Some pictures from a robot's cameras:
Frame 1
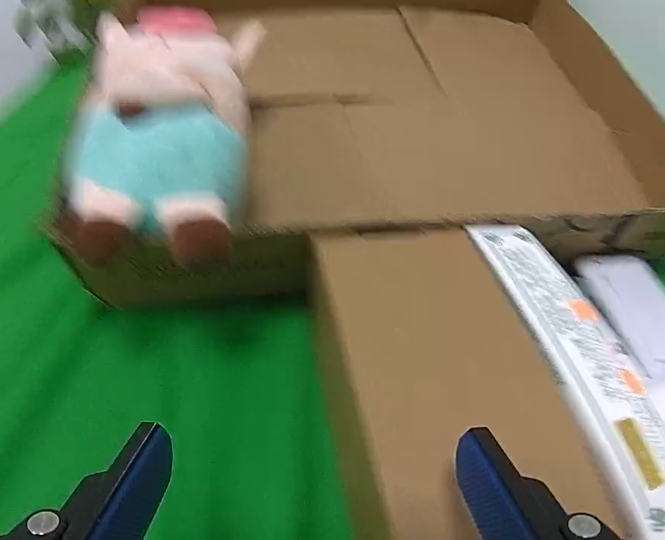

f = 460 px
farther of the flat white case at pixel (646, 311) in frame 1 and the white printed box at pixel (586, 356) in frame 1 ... the flat white case
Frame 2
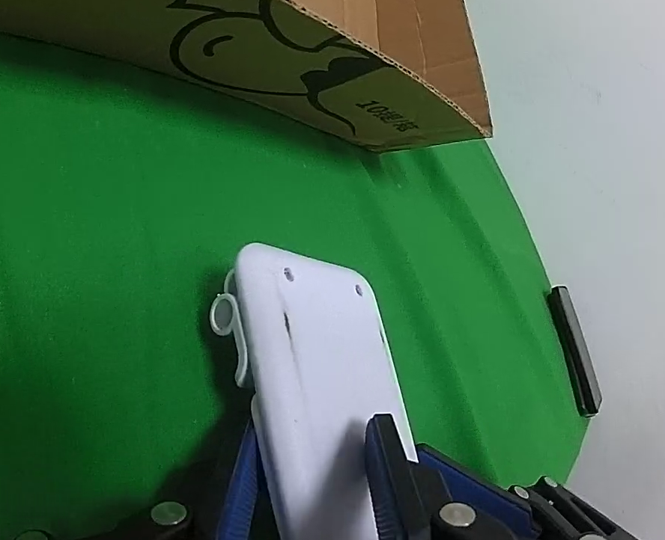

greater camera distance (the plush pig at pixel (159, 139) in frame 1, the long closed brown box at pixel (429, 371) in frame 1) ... the plush pig
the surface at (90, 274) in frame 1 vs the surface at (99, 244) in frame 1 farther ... the surface at (90, 274) in frame 1
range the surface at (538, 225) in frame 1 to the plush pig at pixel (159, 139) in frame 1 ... 7 inches
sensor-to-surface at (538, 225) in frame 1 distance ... 9 inches
